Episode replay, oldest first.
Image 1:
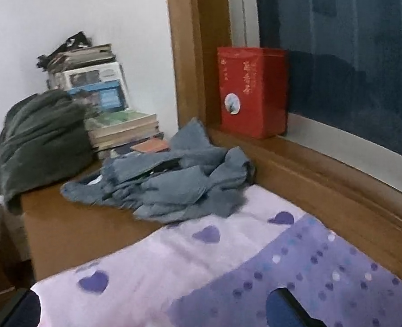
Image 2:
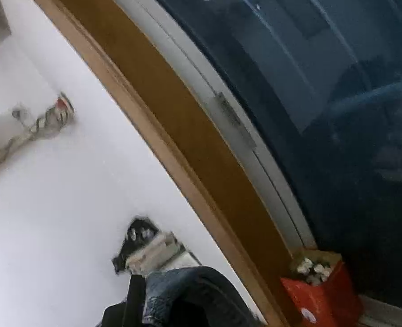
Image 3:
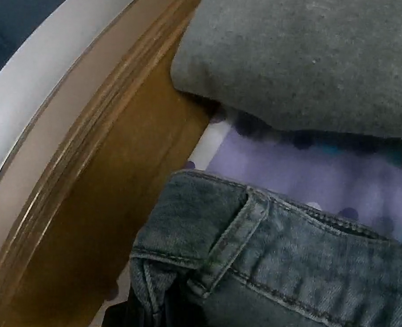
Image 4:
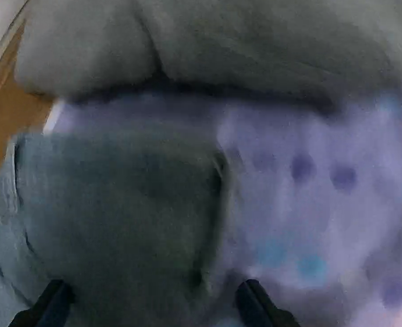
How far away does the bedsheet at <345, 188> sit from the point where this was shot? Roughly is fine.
The depth of the bedsheet at <345, 188> is 0.11 m.

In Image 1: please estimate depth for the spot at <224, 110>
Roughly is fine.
The spot at <224, 110> sits 0.60 m from the camera.

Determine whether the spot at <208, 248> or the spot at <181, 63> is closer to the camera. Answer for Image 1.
Checking the spot at <208, 248> against the spot at <181, 63>, the one with less depth is the spot at <208, 248>.

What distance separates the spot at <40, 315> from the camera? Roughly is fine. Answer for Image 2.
In camera coordinates, the spot at <40, 315> has a depth of 0.96 m.

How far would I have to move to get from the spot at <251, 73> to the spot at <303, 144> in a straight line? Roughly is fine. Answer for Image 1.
A straight line from the spot at <251, 73> to the spot at <303, 144> would be 0.19 m long.

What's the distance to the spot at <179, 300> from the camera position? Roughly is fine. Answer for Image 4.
The depth of the spot at <179, 300> is 0.11 m.

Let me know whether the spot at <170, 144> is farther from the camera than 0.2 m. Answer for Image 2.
Yep

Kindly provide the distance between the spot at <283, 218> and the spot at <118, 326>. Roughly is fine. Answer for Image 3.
The spot at <283, 218> and the spot at <118, 326> sit about 0.08 m from each other.

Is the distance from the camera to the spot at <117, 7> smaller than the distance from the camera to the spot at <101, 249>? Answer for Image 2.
Yep

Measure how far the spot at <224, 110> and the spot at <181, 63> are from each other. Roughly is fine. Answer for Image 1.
A string stretched from the spot at <224, 110> to the spot at <181, 63> would measure 0.15 m.

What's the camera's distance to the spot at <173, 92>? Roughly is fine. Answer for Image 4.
Seen from the camera, the spot at <173, 92> lies at a depth of 0.17 m.

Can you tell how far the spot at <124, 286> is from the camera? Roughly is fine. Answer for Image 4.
Judging by eye, the spot at <124, 286> is 0.12 m from the camera.

